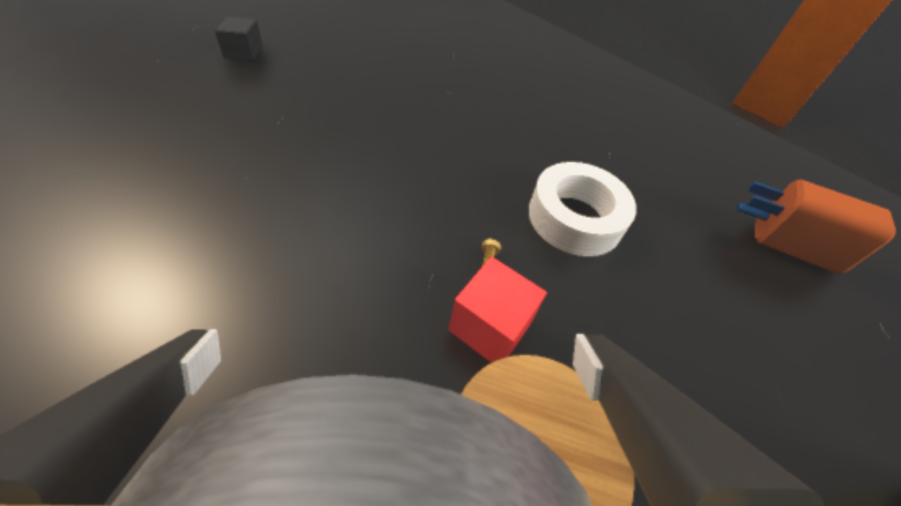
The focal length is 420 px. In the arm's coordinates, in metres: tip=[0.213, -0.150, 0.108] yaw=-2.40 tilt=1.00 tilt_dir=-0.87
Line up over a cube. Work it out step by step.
Cube: pixel (495, 310)
Going straight down, the gripper lands at: (396, 400)
Error right in the picture ≈ 0.038 m
Error up in the picture ≈ 0.026 m
Picture right, in the arm's axes = (cos(yaw), sin(yaw)) = (cos(-2.40), sin(-2.40)) = (-0.737, -0.675)
Picture up, in the arm's axes = (-sin(yaw), cos(yaw)) = (0.675, -0.737)
Move = error right * picture right + error up * picture up = 0.038 * (-0.737, -0.675) + 0.026 * (0.675, -0.737) = (-0.010, -0.045) m
Target = tip + move = (0.213, -0.150) + (-0.010, -0.045) = (0.203, -0.195) m
Distance to move = sqrt((-0.010)^2 + (-0.045)^2) = 0.046 m
Lined up to begin with (within 0.02 m)? 0.046 >= 0.02, so no
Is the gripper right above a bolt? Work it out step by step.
Bolt: pixel (489, 250)
Going straight down, the gripper lands at: (396, 400)
Error right in the picture ≈ 0.042 m
Error up in the picture ≈ 0.070 m
Picture right, in the arm's axes = (cos(yaw), sin(yaw)) = (cos(-2.40), sin(-2.40)) = (-0.737, -0.675)
Picture up, in the arm's axes = (-sin(yaw), cos(yaw)) = (0.675, -0.737)
Move = error right * picture right + error up * picture up = 0.042 * (-0.737, -0.675) + 0.070 * (0.675, -0.737) = (0.016, -0.080) m
Target = tip + move = (0.213, -0.150) + (0.016, -0.080) = (0.229, -0.230) m
Distance to move = sqrt(0.016^2 + (-0.080)^2) = 0.082 m
Lined up (within 0.02 m)? 0.082 >= 0.02, so no
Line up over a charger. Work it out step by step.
Charger: pixel (819, 224)
Going straight down, the gripper lands at: (396, 400)
Error right in the picture ≈ 0.207 m
Error up in the picture ≈ 0.081 m
Picture right, in the arm's axes = (cos(yaw), sin(yaw)) = (cos(-2.40), sin(-2.40)) = (-0.737, -0.675)
Picture up, in the arm's axes = (-sin(yaw), cos(yaw)) = (0.675, -0.737)
Move = error right * picture right + error up * picture up = 0.207 * (-0.737, -0.675) + 0.081 * (0.675, -0.737) = (-0.098, -0.199) m
Target = tip + move = (0.213, -0.150) + (-0.098, -0.199) = (0.115, -0.349) m
Distance to move = sqrt((-0.098)^2 + (-0.199)^2) = 0.222 m
Lined up to begin with (within 0.02 m)? 0.222 >= 0.02, so no
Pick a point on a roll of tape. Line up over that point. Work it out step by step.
Roll of tape: pixel (590, 192)
Going straight down, the gripper lands at: (396, 400)
Error right in the picture ≈ 0.105 m
Error up in the picture ≈ 0.114 m
Picture right, in the arm's axes = (cos(yaw), sin(yaw)) = (cos(-2.40), sin(-2.40)) = (-0.737, -0.675)
Picture up, in the arm's axes = (-sin(yaw), cos(yaw)) = (0.675, -0.737)
Move = error right * picture right + error up * picture up = 0.105 * (-0.737, -0.675) + 0.114 * (0.675, -0.737) = (0.000, -0.155) m
Target = tip + move = (0.213, -0.150) + (0.000, -0.155) = (0.213, -0.305) m
Distance to move = sqrt(0.000^2 + (-0.155)^2) = 0.155 m
Lined up to begin with (within 0.02 m)? 0.155 >= 0.02, so no
